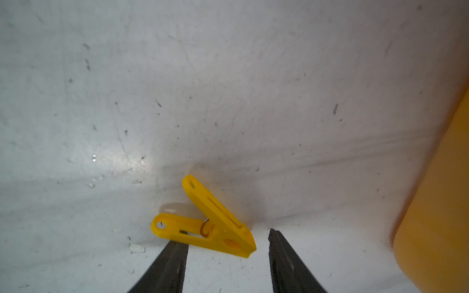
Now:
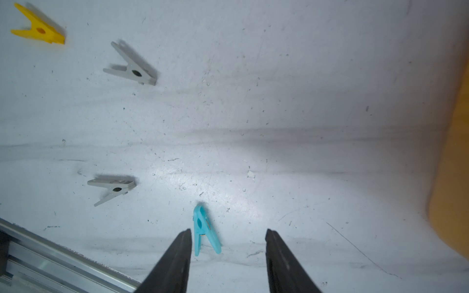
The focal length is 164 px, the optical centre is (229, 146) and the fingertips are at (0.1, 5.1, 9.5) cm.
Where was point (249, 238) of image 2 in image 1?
out of view
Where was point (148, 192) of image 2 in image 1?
out of view
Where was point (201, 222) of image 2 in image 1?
out of view
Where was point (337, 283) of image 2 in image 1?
out of view
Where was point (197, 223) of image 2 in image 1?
out of view
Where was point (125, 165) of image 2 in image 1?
out of view
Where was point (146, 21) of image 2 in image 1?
out of view
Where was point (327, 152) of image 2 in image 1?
[269, 191]
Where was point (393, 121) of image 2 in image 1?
[373, 128]
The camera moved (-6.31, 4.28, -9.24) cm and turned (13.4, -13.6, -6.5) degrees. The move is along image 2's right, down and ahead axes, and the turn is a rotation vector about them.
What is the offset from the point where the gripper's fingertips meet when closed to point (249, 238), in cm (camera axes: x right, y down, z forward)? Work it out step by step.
Match in image 1: out of view, so can't triangulate
Depth ≈ 19.5 cm
Right of the camera ≈ 2.4 cm
Down from the camera ≈ 10.2 cm
From the fingertips = (right, down, depth) − fingertips = (2.4, 10.2, 19.5) − (0.1, 5.1, 9.5) = (2.3, 5.1, 10.0) cm
If I closed now, would that point be between the fingertips? no
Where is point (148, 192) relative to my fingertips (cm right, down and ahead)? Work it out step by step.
Match in image 1: out of view, so can't triangulate
Depth ≈ 20.1 cm
Right of the camera ≈ -9.9 cm
Down from the camera ≈ 5.2 cm
From the fingertips = (right, down, depth) − fingertips = (-9.9, 5.2, 20.1) − (0.1, 5.1, 9.5) = (-10.0, 0.1, 10.6) cm
If I closed now, would that point be between the fingertips? no
